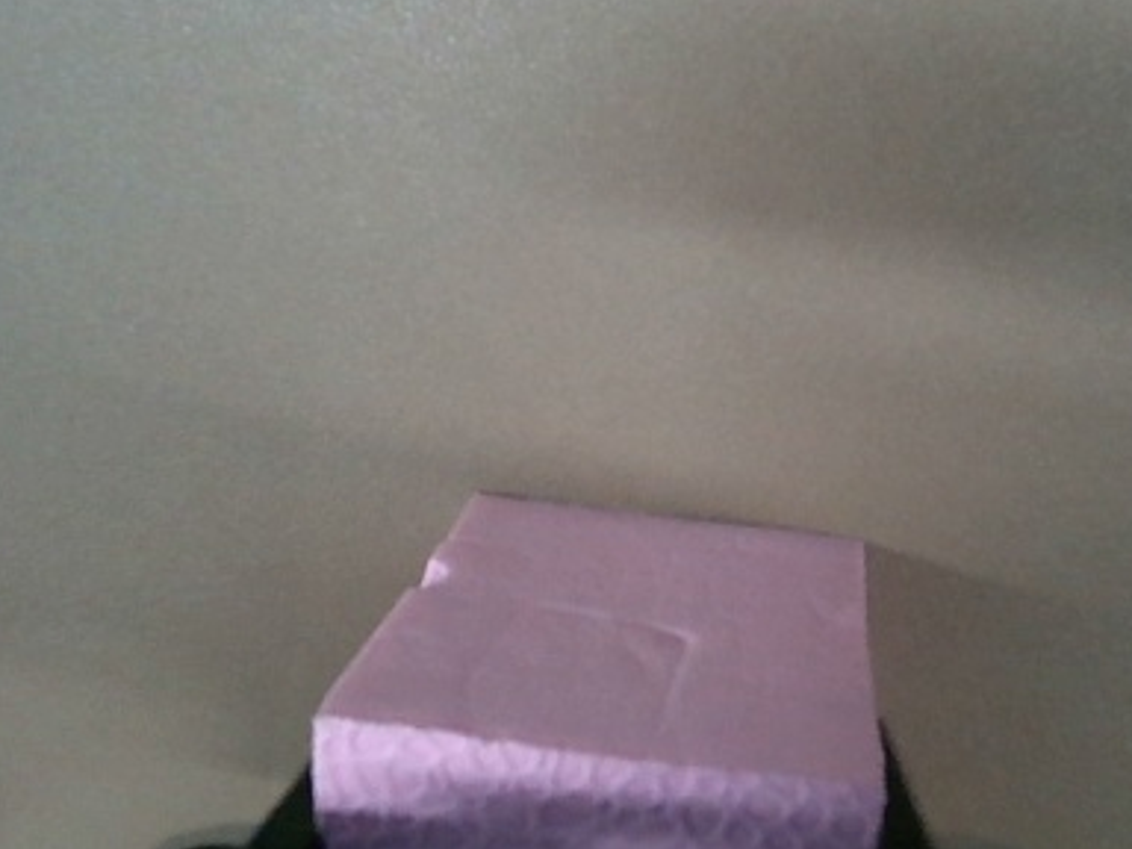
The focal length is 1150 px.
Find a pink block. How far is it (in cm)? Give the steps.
Location: (599, 764)
Edge pixels: (316, 781), (879, 781)
Size in pixels = 879 - 316 = 563 px
Real size ≈ 5.9 cm
Distance from the camera = focal length · real size / size in pixels = 1150 · 5.9 / 563 = 12.1 cm
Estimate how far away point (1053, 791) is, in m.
0.180
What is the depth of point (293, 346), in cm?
17.2
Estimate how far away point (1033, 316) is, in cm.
15.8
